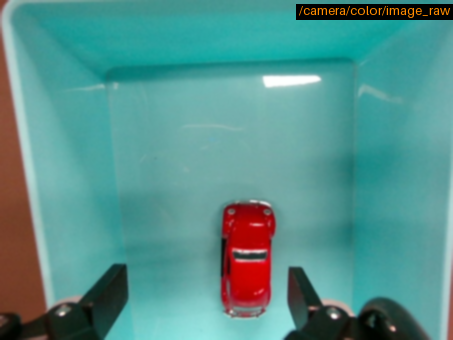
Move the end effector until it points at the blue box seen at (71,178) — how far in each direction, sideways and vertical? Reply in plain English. Adjust 9.2cm left and 5.3cm up.
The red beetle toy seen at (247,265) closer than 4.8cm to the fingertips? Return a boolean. false
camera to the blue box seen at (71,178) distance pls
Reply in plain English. Somewhere near 18.0cm.
